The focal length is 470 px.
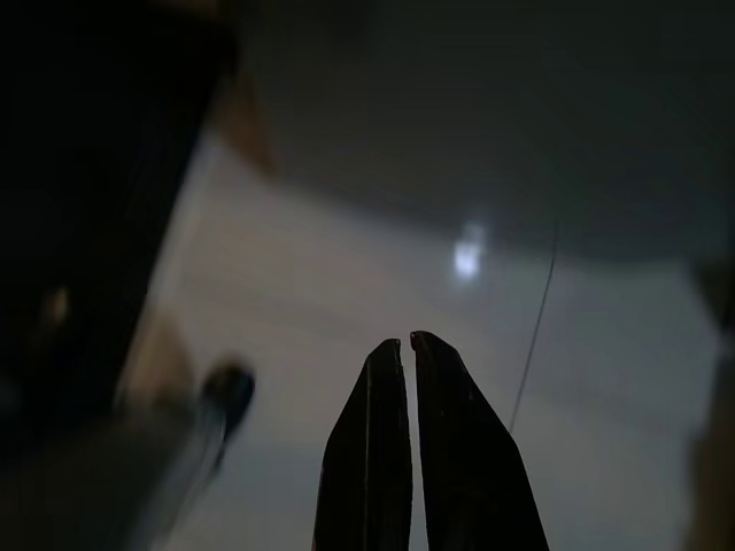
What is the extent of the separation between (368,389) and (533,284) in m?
0.657

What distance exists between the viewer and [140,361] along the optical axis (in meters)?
0.603

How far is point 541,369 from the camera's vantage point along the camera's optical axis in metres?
0.676

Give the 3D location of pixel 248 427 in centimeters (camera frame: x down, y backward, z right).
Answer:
(21.4, -60.2, -15.3)

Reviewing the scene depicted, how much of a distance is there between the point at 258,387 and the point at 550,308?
1.428 feet

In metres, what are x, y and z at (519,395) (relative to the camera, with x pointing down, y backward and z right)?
(0.190, -0.664, 0.221)

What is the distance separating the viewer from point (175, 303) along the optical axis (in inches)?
24.47

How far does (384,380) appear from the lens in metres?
0.084

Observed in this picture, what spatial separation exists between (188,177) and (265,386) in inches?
12.37

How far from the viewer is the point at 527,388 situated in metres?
0.668

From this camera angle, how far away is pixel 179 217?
64.7 centimetres

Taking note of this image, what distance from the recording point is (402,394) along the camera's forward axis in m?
0.093

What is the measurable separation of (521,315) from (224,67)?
59.5 cm

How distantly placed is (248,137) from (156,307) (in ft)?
0.923

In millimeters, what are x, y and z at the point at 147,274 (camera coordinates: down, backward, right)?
(16, -624, -294)

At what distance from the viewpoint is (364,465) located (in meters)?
0.073

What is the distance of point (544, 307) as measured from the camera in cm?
68.8
